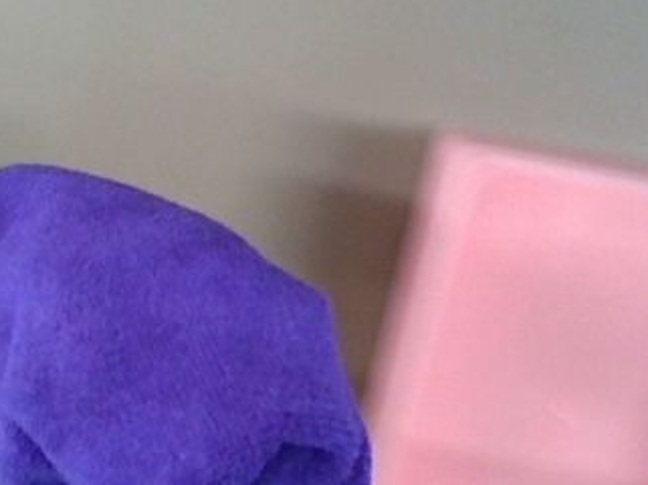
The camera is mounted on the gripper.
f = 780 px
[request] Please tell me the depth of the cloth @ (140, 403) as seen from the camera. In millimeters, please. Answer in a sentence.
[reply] Relative to the camera, the cloth @ (140, 403) sits at a depth of 128mm.
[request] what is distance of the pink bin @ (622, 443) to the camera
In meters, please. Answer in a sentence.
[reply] The distance from the camera to the pink bin @ (622, 443) is 0.494m.
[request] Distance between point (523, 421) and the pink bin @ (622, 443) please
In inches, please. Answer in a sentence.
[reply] The vector from point (523, 421) to the pink bin @ (622, 443) has a length of 2.4in.
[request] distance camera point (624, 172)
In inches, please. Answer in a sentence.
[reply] Relative to the camera, point (624, 172) sits at a depth of 17.4in.
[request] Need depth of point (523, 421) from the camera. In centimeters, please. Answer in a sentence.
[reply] Along the camera's viewing axis, point (523, 421) is 48.6cm out.
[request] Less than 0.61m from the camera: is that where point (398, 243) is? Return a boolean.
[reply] True
